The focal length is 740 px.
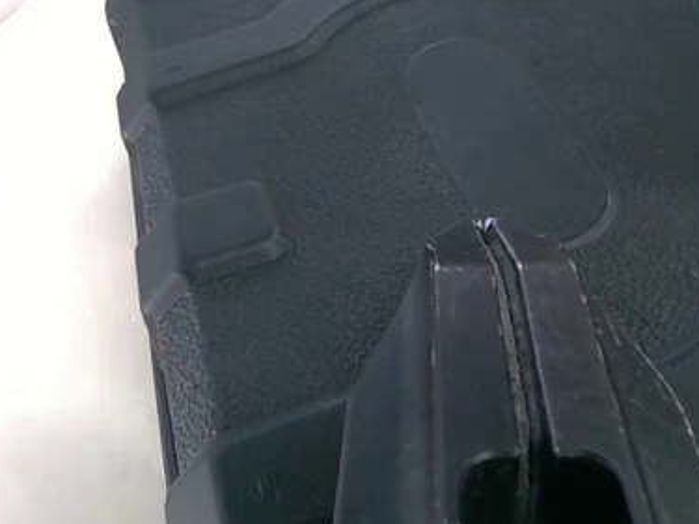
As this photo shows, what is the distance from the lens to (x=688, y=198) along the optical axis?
108mm

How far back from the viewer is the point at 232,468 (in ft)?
0.32

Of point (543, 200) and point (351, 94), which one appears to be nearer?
point (543, 200)

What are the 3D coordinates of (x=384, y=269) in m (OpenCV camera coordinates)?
(0.005, 0.001, 0.110)

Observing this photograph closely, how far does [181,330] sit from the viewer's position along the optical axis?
0.376ft

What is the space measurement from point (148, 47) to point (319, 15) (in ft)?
0.12

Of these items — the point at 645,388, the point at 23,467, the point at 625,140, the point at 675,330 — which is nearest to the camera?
the point at 645,388

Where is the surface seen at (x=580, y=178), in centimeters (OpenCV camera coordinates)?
(3.7, -1.4, 11.5)

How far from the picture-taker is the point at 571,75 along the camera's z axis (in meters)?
0.13

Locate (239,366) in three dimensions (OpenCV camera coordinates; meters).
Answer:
(-0.015, 0.015, 0.108)

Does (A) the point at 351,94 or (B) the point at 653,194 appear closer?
(B) the point at 653,194

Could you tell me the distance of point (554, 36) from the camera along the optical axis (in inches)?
5.43

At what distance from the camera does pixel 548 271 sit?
7.5 centimetres

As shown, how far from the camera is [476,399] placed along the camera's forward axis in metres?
0.06

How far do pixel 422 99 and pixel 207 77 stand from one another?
0.148ft

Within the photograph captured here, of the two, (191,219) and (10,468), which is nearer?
(191,219)

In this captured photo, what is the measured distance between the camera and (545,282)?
7.3 centimetres

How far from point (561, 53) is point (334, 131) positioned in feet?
0.15

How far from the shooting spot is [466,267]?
7.6 centimetres

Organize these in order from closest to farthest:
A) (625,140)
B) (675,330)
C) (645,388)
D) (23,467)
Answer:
(645,388) < (675,330) < (625,140) < (23,467)

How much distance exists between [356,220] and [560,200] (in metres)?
0.03

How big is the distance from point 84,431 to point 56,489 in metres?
0.01

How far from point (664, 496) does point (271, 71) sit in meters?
0.12
